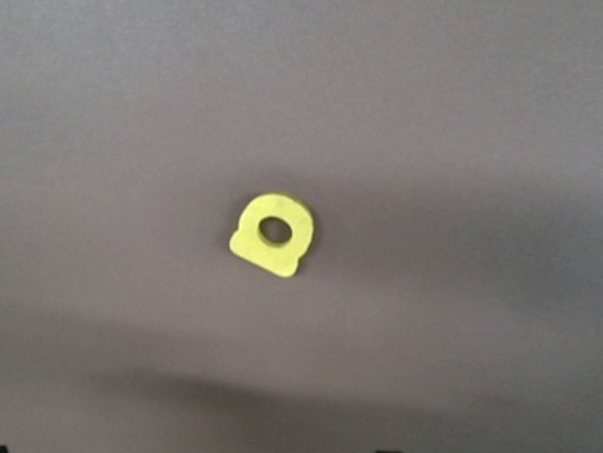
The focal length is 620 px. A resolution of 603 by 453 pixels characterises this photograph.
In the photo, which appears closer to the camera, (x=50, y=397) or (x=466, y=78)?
(x=466, y=78)

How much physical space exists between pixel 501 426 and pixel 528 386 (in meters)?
0.017

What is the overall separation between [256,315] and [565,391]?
110mm

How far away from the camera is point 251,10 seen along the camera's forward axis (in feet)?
0.651

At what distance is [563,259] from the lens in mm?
212

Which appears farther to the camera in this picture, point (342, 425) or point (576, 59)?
point (342, 425)

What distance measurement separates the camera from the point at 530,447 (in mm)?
225

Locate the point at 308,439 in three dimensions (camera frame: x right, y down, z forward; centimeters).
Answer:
(0.2, 7.9, 22.7)

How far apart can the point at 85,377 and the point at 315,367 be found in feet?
0.284

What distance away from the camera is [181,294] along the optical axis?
21.7 cm

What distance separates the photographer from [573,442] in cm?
22.4

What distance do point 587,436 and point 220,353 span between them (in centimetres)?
13.2

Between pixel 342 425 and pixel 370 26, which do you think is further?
pixel 342 425

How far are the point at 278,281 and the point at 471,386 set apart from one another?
0.077 metres

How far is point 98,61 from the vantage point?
202 millimetres

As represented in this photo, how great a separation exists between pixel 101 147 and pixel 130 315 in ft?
0.200

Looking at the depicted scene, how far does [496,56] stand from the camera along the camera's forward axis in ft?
0.656

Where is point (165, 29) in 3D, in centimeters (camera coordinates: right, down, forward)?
(-4.5, -6.5, 20.0)

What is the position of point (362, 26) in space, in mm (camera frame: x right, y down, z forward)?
(19, -63, 199)

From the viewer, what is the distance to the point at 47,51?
202mm

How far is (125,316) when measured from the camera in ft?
0.721
